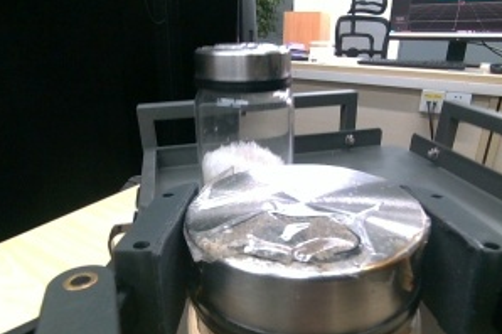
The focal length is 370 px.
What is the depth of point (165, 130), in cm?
163.5
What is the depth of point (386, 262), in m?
0.068
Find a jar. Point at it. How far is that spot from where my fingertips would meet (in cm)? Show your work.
Where the fingertips would meet: pixel (294, 210), depth ~ 11.2 cm
Jar: pixel (307, 233), depth ~ 7.6 cm
Forward = object depth - fingertip depth = 7.6 - 11.2 = -3.6 cm
Right of the fingertips ~ 0.0 cm
Down from the fingertips ~ 0.3 cm
Distance = sqrt(forward**2 + right**2 + down**2) = sqrt((-3.6)**2 + 0.0**2 + 0.3**2) = 3.6 cm
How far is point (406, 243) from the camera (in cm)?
7.4
